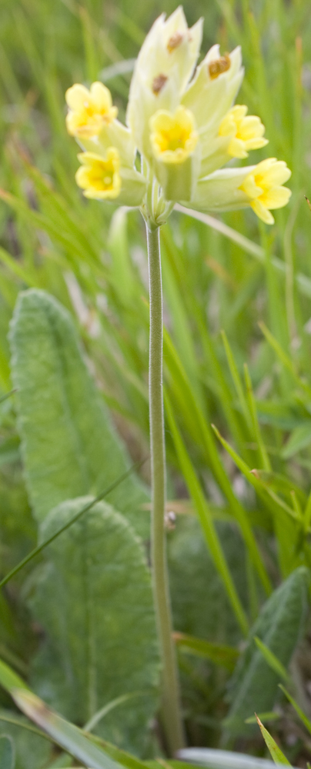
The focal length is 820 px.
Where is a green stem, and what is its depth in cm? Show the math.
Position in the image: (158, 507)
Edges: (147, 227), (170, 754)
Span in the image = √((170 − 147)² + (754 − 227)²) = 528 px
Physical span ≈ 12.7 cm
Depth = focal length × physical span / span in the image = 820 × 12.7 / 528 = 19.7 cm
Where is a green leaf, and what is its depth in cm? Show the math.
Position in the image: (95, 623)
Edges: (79, 501), (112, 740)
Span in the image = √((112 − 79)² + (740 − 501)²) = 241 px
Physical span ≈ 7.0 cm
Depth = focal length × physical span / span in the image = 820 × 7.0 / 241 = 23.8 cm
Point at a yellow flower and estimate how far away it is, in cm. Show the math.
Position in the image: (267, 188)
Edges: (262, 221), (273, 158)
Span in the image = √((273 − 262)² + (221 − 158)²) = 64 px
Physical span ≈ 1.3 cm
Depth = focal length × physical span / span in the image = 820 × 1.3 / 64 = 16.7 cm
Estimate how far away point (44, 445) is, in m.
0.25
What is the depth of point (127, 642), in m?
0.24
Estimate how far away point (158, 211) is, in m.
0.17
